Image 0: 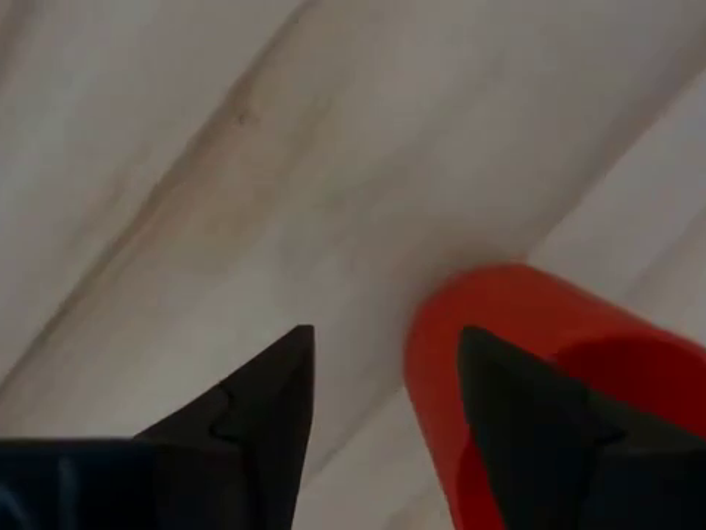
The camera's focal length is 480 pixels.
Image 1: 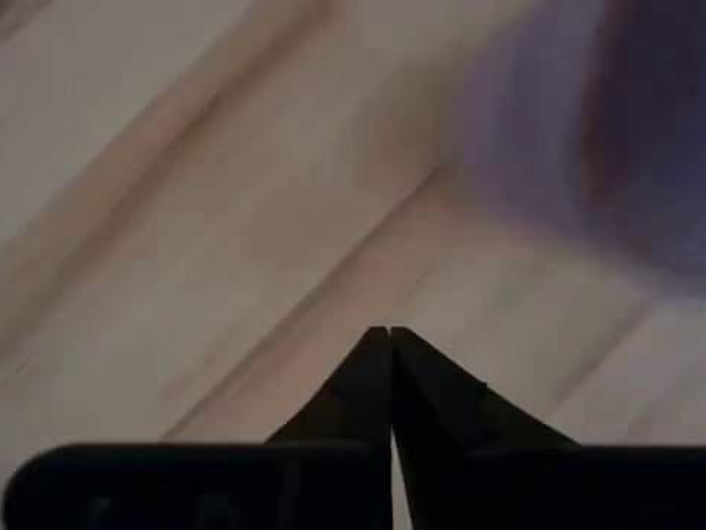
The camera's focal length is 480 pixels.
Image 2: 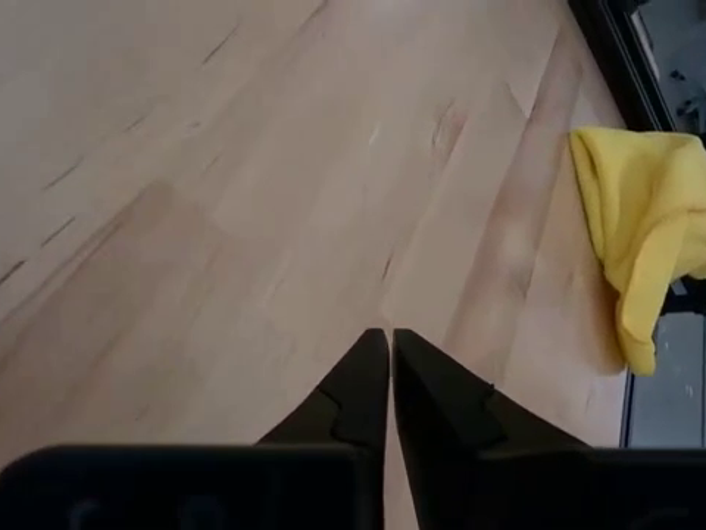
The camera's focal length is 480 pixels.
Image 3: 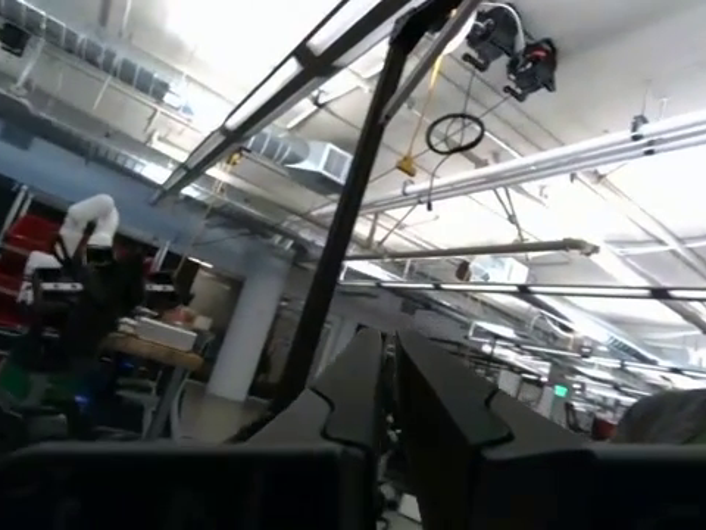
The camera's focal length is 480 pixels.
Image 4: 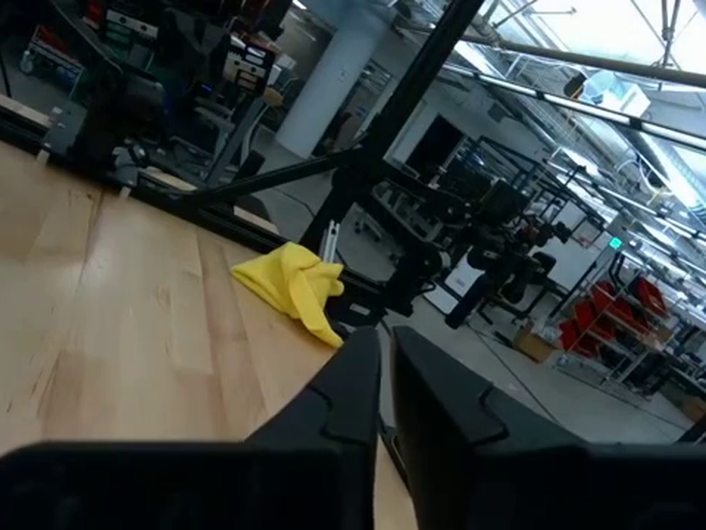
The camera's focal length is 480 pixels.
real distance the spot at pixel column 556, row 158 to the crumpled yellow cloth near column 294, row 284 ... 500 centimeters
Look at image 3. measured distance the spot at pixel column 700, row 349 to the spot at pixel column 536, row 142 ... 340 centimeters
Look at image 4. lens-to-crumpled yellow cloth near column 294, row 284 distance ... 66 centimeters
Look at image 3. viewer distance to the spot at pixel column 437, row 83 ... 311 centimeters
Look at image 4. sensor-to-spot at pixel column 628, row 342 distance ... 495 centimeters
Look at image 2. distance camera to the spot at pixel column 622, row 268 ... 33 centimeters
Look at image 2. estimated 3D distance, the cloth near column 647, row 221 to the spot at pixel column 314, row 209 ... 27 centimeters
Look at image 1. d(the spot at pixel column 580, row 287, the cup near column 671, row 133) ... 8 centimeters
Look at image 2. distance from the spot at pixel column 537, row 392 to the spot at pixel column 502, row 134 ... 15 centimeters
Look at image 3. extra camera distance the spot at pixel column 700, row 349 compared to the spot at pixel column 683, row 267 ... 96 centimeters
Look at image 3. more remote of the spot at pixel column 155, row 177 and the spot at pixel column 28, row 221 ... The spot at pixel column 155, row 177
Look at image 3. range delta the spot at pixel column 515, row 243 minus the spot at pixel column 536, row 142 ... 105 centimeters
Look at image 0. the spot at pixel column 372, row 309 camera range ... 21 centimeters
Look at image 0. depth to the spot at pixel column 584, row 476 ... 6 centimeters
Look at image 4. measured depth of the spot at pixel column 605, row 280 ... 493 centimeters
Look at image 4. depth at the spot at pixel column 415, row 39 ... 513 centimeters
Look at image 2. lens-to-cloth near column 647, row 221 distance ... 33 centimeters
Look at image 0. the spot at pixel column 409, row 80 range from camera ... 19 centimeters
